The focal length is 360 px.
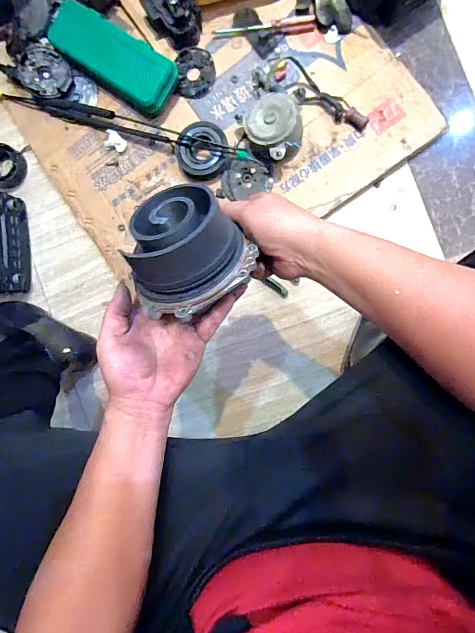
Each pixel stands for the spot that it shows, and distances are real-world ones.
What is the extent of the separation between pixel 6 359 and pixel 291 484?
0.463 meters

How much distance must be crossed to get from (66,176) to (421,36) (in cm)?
77.2

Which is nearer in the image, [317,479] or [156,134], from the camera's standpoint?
[317,479]

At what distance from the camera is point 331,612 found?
28.3 centimetres

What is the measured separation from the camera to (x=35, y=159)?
0.826 metres

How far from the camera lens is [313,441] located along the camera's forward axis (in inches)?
14.29

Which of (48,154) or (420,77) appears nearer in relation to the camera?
(420,77)

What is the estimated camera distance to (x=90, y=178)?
0.782 m

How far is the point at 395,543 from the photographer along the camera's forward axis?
0.330 m

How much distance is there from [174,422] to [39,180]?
637 millimetres

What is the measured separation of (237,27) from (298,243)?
2.161ft

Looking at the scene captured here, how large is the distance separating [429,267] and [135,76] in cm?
70.7

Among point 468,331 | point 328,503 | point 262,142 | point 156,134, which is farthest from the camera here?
point 156,134

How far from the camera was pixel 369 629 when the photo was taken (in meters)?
0.257

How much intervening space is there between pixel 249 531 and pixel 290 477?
0.063 m

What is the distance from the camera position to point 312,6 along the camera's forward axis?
69.6 centimetres

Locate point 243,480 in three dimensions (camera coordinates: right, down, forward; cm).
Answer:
(0.6, 16.2, 36.7)

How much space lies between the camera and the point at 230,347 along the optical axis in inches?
29.64

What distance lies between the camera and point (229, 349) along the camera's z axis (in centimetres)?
75.4

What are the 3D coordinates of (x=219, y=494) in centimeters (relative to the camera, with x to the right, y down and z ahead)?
(-1.8, 17.7, 36.6)

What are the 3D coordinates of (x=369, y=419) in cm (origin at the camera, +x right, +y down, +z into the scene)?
(12.6, 9.8, 35.2)

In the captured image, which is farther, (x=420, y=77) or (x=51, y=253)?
(x=51, y=253)

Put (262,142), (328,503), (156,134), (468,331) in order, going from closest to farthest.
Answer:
(468,331)
(328,503)
(262,142)
(156,134)
